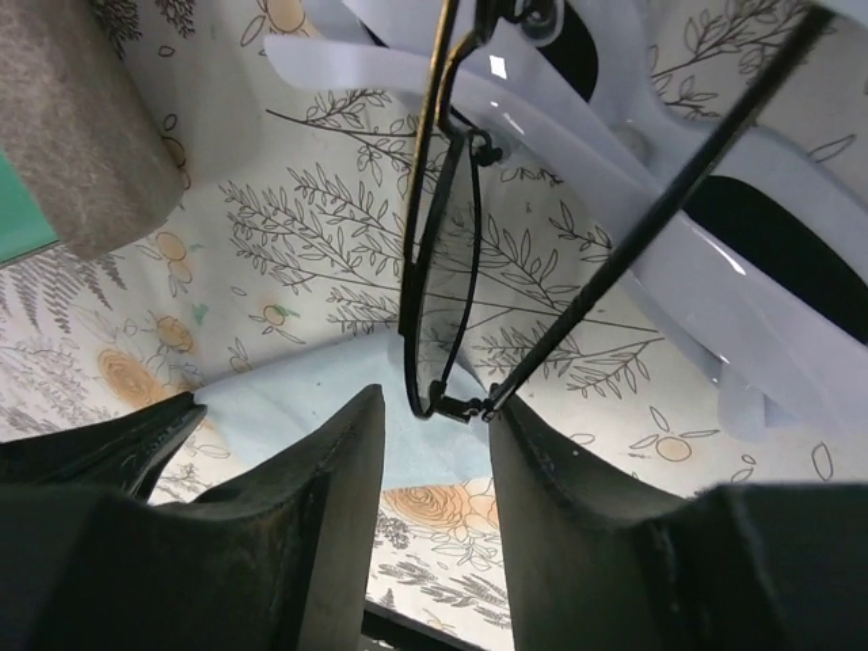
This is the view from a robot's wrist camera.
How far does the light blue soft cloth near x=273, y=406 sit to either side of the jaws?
left: 64 millimetres
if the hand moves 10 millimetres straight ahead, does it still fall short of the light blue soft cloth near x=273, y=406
yes
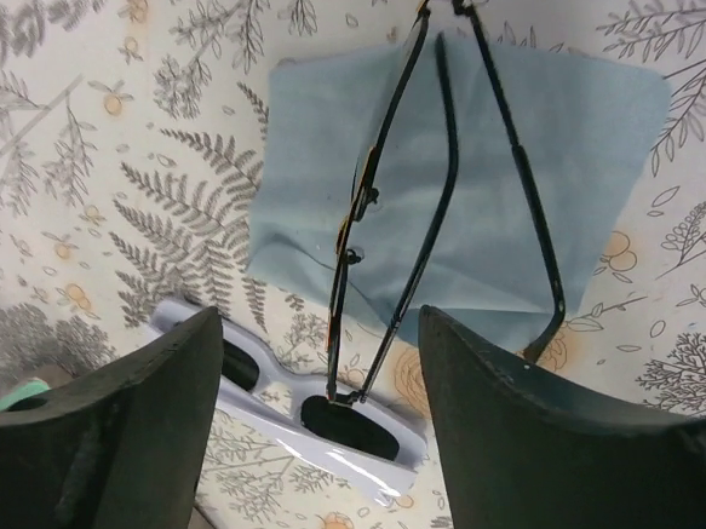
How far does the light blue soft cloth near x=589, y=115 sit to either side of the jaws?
right: 90 millimetres
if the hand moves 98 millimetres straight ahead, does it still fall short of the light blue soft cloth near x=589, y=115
no
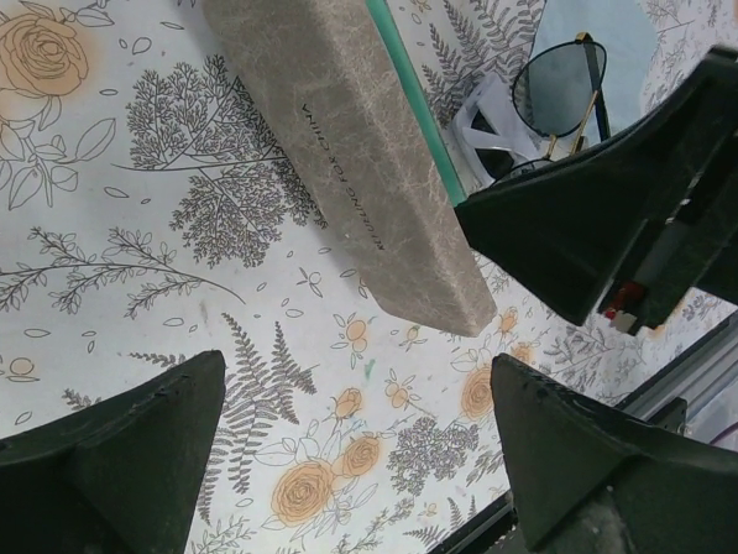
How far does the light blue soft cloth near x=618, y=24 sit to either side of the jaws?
right: 187 millimetres
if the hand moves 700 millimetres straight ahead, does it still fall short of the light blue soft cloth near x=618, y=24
no
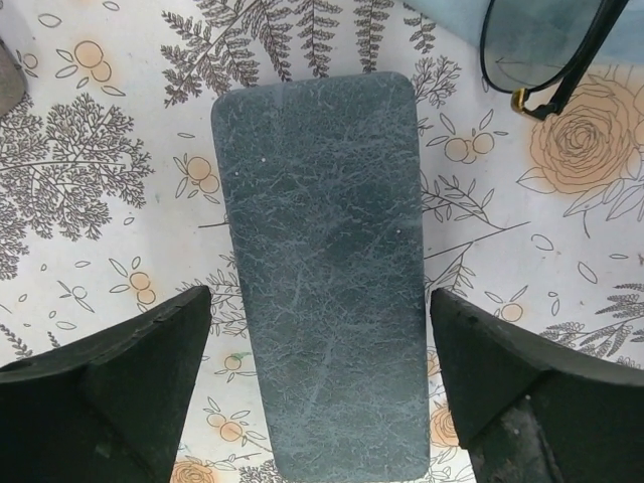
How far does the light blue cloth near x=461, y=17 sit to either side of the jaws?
right: 51 millimetres
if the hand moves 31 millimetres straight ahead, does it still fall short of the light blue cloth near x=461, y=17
yes
